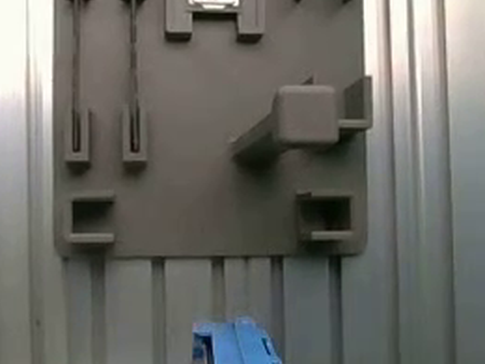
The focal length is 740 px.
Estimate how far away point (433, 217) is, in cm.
50.6
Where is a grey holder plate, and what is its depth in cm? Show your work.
Pixel: (181, 193)
Endpoints: (55, 92), (368, 92)
Size in the image = 368 - 55 = 313 px
Physical size ≈ 19.9 cm
Depth = focal length · physical size / size in the image = 740 · 19.9 / 313 = 47.0 cm
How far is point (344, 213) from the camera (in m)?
0.460
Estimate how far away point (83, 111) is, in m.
0.469
